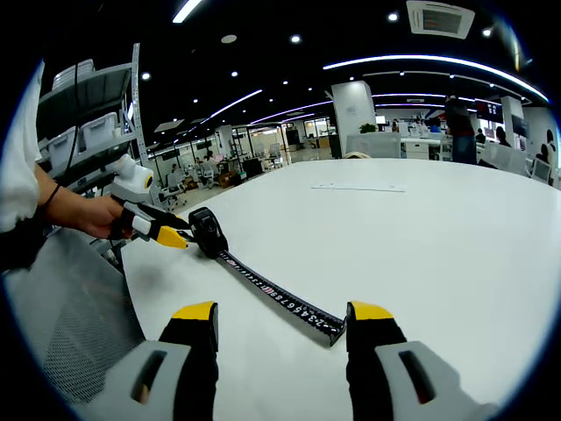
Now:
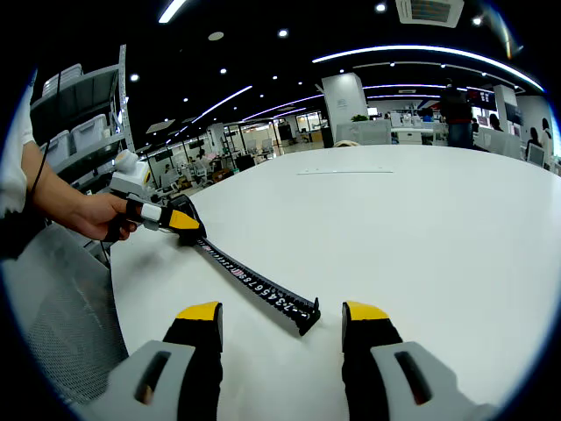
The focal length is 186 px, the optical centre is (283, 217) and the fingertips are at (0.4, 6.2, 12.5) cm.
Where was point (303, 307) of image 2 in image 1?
[333, 323]
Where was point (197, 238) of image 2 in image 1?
[219, 251]
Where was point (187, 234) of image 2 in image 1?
[208, 247]
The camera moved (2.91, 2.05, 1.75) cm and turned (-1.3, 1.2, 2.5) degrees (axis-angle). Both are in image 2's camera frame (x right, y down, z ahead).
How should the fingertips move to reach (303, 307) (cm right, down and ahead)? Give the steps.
Same point in image 1: (333, 323)
Lens distortion: too large to triangulate
Estimated depth: about 13.1 cm
Right of the camera: about 1.5 cm
Down from the camera: about 7.0 cm
From the fingertips = (right, down, depth) - fingertips = (1.5, 7.0, 13.1) - (0.4, 6.2, 12.5) = (1.1, 0.8, 0.6) cm
Between the fingers? maybe
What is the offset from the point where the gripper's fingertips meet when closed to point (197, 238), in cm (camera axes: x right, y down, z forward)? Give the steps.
Same point in image 1: (219, 251)
Lens distortion: too large to triangulate
Estimated depth: about 29.8 cm
Right of the camera: about -15.0 cm
Down from the camera: about 3.6 cm
From the fingertips = (right, down, depth) - fingertips = (-15.0, 3.6, 29.8) - (0.4, 6.2, 12.5) = (-15.4, -2.6, 17.3) cm
Between the fingers? no
